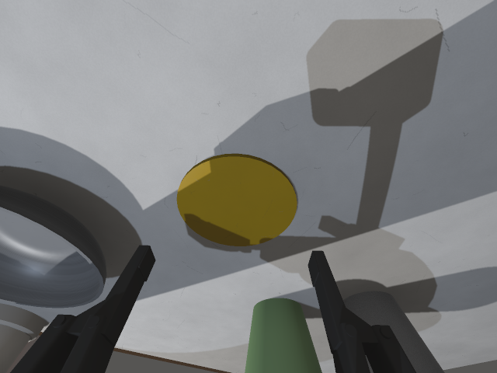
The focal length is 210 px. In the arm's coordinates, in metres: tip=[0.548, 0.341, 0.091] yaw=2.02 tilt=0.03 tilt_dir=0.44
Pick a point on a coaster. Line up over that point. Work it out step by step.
Coaster: pixel (237, 200)
Going straight down, the gripper lands at: (235, 210)
Gap right in the image ~ 0.001 m
Gap up in the image ~ 0.012 m
Image right, in the arm's axes = (cos(yaw), sin(yaw)) = (cos(2.02), sin(2.02)) = (-0.434, 0.901)
Image up, in the arm's axes = (-sin(yaw), cos(yaw)) = (-0.901, -0.434)
Move = gap right * image right + gap up * image up = 0.001 * (-0.434, 0.901) + 0.012 * (-0.901, -0.434) = (-0.011, -0.004) m
Goal = tip + move = (0.548, 0.341) + (-0.011, -0.004) = (0.537, 0.337) m
Distance to move = sqrt((-0.011)**2 + (-0.004)**2) = 0.012 m
Lined up before the move (within 0.02 m)? 0.012 < 0.02, so yes
